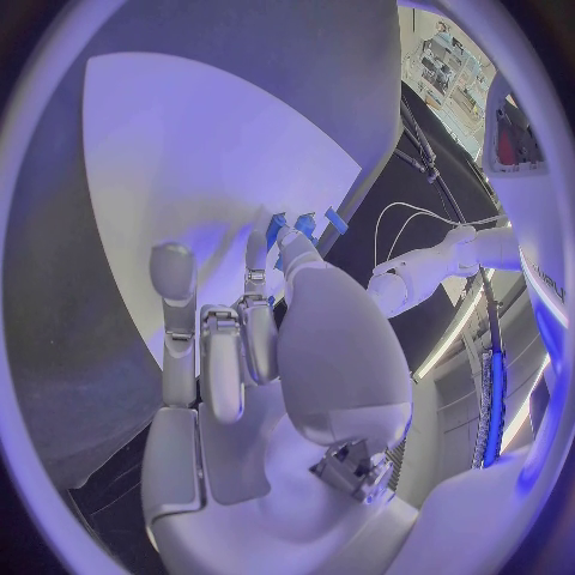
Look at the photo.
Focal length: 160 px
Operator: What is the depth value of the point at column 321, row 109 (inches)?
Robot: 3.5 inches, roughly.
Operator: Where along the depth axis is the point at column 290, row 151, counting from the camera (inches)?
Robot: 4.0 inches.
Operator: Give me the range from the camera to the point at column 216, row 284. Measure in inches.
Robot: Roughly 5.7 inches from the viewpoint.
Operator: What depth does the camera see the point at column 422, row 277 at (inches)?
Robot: Its depth is about 11.6 inches.
